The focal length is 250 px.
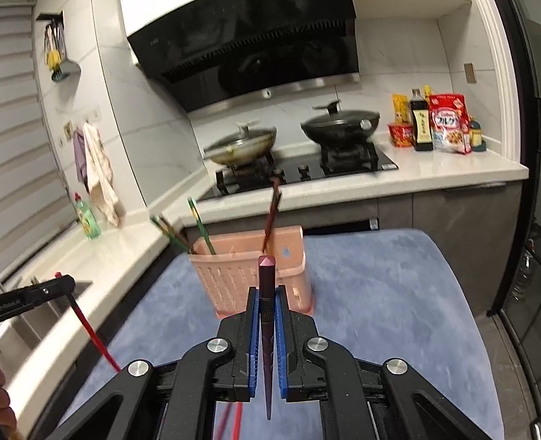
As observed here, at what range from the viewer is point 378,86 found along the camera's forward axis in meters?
1.064

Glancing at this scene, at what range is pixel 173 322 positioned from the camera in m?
0.465

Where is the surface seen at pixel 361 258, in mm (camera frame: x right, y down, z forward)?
(195, 81, 518)

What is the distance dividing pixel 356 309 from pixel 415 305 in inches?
4.10

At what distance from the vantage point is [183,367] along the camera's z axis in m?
0.061

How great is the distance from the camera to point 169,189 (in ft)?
3.509

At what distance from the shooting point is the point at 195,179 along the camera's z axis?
1.268 metres

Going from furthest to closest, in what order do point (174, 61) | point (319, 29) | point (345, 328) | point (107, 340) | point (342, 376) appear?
point (174, 61) → point (319, 29) → point (107, 340) → point (345, 328) → point (342, 376)

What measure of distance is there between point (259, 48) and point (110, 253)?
0.994m

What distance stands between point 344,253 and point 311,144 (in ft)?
2.714

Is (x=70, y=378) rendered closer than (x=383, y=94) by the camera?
Yes

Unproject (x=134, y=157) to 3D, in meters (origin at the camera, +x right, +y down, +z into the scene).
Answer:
(-0.515, -0.243, 0.857)

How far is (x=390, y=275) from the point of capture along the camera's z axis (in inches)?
17.67

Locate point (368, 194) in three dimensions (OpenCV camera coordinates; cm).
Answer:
(29.4, -7.8, 73.2)

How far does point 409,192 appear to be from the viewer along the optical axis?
712 mm

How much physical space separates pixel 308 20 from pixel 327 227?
0.762 meters

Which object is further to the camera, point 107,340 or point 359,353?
point 107,340

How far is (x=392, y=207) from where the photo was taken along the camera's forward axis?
74.5cm

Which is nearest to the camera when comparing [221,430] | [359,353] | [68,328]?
[221,430]

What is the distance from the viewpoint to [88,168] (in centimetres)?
80.5

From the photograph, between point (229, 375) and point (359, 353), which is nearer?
point (229, 375)

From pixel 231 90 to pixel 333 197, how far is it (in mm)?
761

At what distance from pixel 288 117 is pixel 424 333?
114.8cm
